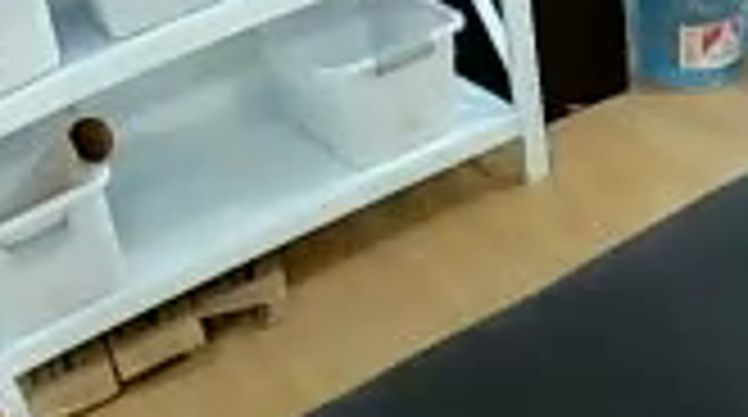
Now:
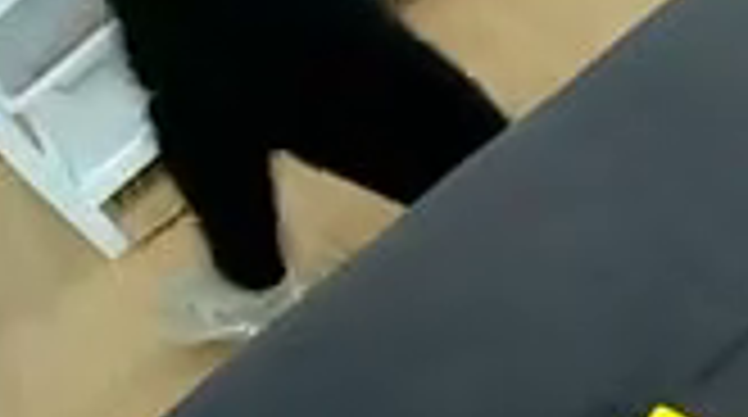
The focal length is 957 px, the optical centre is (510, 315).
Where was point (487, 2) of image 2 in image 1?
[434, 258]
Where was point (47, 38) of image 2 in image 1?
[4, 192]
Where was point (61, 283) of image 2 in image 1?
out of view
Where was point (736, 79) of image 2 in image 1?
[716, 302]
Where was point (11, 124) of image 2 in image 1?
out of view
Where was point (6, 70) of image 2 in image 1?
out of view
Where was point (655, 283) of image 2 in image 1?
out of view
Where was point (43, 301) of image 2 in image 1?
out of view
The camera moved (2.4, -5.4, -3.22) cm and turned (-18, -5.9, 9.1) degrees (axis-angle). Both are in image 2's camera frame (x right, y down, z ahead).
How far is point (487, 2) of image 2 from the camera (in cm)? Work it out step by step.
In image 1: (434, 258)
Lens distortion: too large to triangulate
Depth ≈ 165.2 cm
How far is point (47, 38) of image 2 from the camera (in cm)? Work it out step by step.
In image 1: (4, 192)
Lens distortion: too large to triangulate
Depth ≈ 139.6 cm
